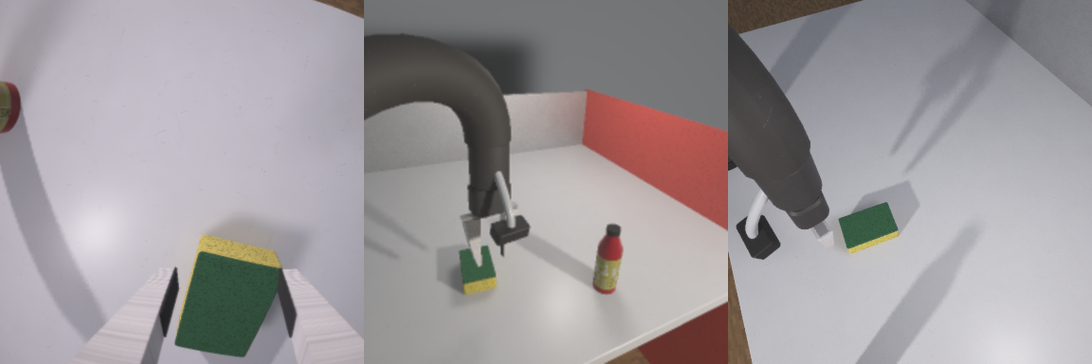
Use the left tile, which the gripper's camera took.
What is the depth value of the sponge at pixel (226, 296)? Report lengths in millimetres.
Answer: 191
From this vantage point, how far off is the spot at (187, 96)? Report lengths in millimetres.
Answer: 199
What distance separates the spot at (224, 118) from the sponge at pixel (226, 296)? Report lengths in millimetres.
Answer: 143
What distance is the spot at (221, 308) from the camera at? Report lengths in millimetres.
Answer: 194
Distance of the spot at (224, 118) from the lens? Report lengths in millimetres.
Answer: 199
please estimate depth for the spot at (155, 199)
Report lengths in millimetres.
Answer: 221
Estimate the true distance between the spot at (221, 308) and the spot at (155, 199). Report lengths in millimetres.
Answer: 107
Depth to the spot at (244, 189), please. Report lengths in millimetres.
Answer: 209
